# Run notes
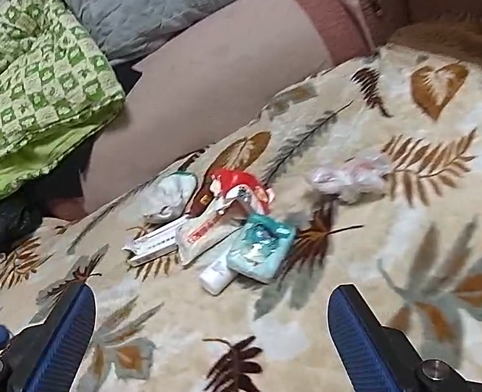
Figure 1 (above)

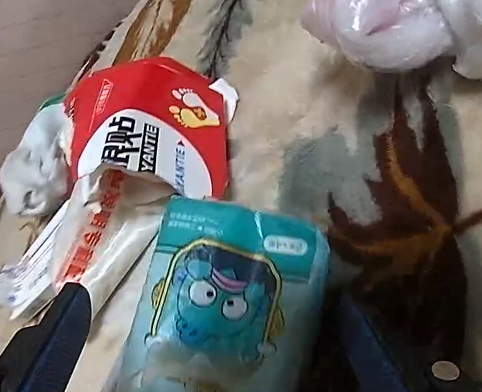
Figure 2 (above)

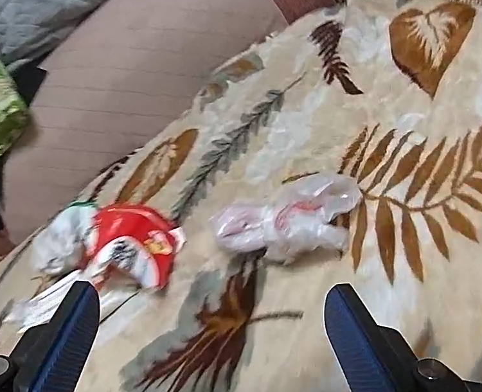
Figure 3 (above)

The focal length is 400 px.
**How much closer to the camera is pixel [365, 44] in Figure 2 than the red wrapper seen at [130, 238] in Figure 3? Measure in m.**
0.219

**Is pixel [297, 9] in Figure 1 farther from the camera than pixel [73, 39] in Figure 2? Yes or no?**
Yes

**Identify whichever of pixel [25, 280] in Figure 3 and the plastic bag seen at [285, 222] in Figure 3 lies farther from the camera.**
pixel [25, 280] in Figure 3

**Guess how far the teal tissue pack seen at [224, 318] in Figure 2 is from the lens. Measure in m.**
0.112

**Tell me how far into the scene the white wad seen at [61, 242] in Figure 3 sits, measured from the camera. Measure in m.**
0.405

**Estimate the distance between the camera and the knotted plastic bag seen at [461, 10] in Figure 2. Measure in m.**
0.083

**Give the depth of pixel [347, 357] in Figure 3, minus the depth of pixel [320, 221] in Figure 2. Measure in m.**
-0.029

